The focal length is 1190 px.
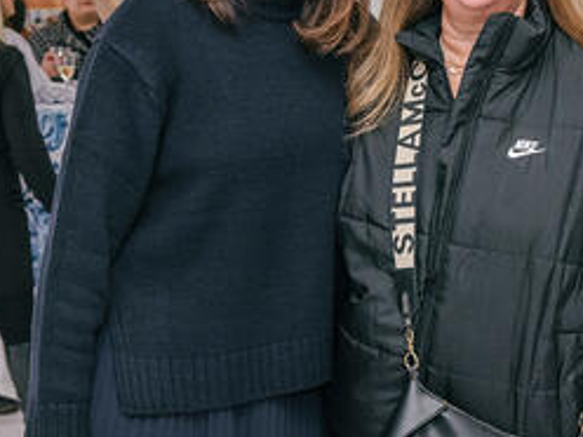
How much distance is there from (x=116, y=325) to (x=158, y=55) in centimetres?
38

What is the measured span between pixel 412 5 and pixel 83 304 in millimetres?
638

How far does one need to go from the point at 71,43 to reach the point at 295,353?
3367 mm

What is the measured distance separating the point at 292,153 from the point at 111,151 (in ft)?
0.80

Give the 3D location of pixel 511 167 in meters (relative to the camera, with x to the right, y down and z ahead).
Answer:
(0.29, -0.07, 1.55)

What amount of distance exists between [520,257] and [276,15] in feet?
1.72

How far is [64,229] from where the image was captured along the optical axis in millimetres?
1639

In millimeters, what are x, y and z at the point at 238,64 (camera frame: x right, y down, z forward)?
(-74, -217, 1691)

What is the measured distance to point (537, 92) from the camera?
5.16ft

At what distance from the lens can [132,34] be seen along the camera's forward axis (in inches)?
65.0

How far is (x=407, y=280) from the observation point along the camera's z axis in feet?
5.27

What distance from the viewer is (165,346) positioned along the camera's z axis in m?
1.69

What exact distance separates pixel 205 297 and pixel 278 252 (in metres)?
0.12

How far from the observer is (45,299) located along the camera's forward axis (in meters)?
1.66

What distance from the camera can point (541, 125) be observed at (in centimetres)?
155

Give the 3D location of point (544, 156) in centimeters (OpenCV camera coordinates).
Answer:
(33, -8, 154)

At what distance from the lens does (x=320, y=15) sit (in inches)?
69.9

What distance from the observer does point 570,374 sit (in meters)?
1.54
